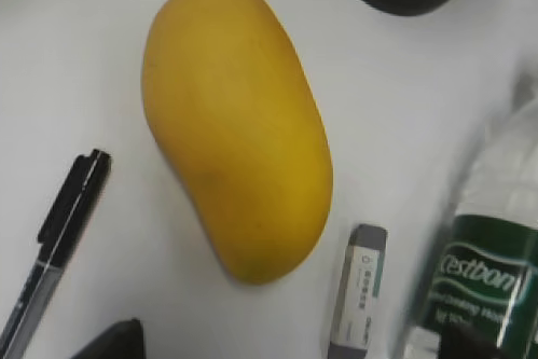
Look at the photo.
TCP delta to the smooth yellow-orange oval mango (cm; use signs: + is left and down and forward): 1.9, -4.1, 8.7
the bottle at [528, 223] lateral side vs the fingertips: right
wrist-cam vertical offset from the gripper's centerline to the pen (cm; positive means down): -0.4
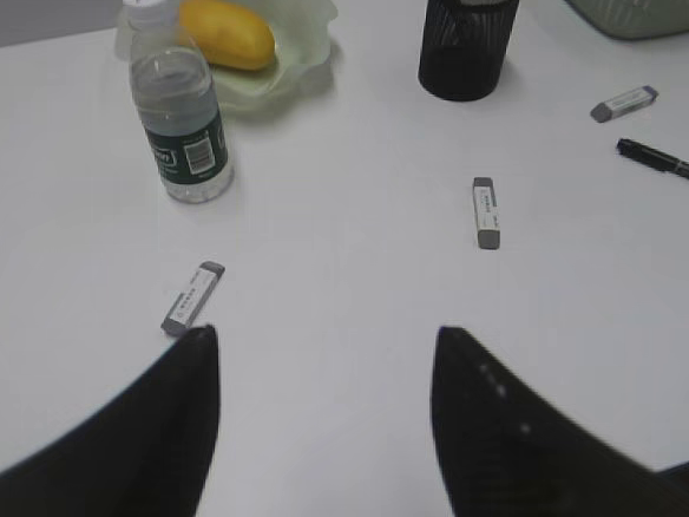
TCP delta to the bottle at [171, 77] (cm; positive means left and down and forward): 10.1, -1.7, 30.6
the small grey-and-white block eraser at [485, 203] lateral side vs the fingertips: right
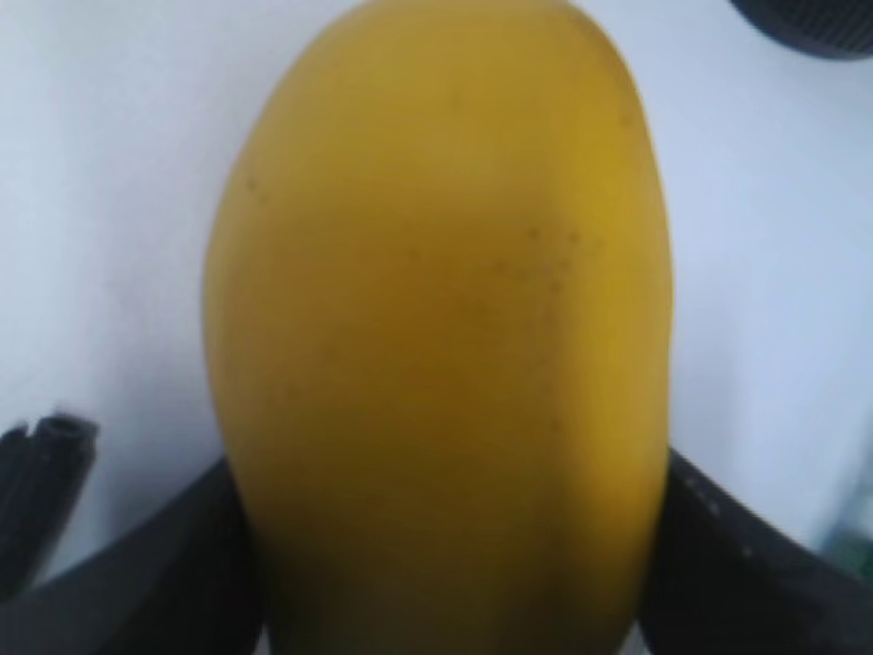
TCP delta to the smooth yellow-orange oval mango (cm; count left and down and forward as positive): 0.2, -5.0, -3.2
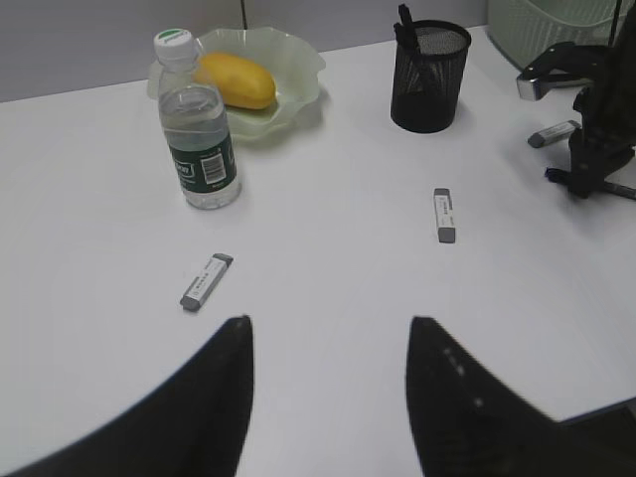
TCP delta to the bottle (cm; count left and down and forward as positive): 11.4, -0.4, 33.1
